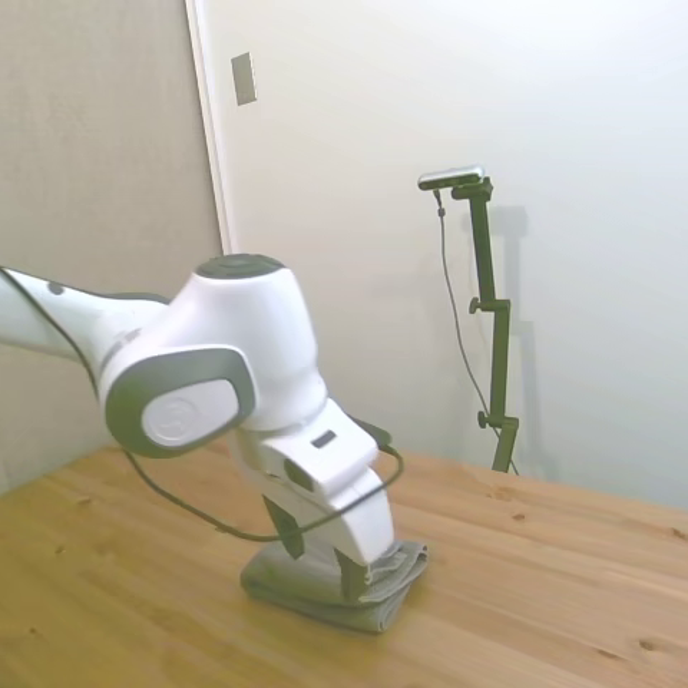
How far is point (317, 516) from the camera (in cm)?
49.4
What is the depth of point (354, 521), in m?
0.439
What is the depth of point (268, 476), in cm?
54.3
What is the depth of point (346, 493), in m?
0.441
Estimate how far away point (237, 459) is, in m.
0.591
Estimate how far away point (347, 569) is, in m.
0.511
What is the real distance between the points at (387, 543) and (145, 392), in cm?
23.6
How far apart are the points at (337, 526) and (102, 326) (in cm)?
26.3
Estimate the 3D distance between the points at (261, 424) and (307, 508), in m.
0.102
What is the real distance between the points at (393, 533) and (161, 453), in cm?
20.3
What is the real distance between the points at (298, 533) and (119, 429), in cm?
28.1
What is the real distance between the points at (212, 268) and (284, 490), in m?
0.227
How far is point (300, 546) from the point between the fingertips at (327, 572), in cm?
4.2
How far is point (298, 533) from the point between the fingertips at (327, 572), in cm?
4.9
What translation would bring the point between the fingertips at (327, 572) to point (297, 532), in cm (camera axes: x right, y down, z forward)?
-3.0, -3.5, 1.9
